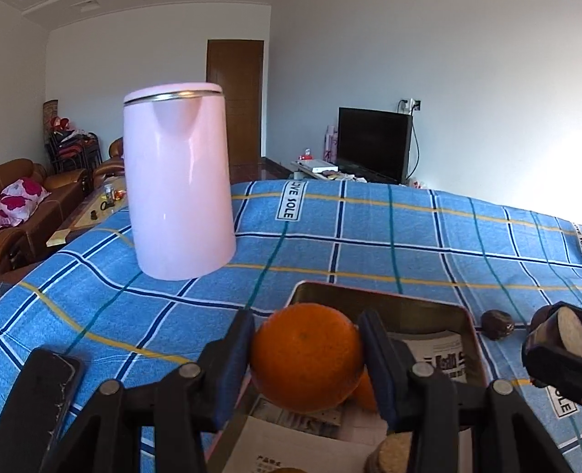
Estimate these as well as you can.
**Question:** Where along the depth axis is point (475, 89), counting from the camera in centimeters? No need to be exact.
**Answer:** Approximately 110 cm.

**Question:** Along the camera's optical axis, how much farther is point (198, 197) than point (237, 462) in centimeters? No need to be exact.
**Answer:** Approximately 16 cm.

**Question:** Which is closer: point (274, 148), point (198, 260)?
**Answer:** Point (198, 260).

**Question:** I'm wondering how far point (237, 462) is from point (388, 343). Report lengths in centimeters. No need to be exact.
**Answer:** Approximately 13 cm.

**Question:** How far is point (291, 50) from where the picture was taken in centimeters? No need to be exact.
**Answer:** Approximately 299 cm.

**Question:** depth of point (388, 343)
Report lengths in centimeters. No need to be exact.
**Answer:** Approximately 9 cm.

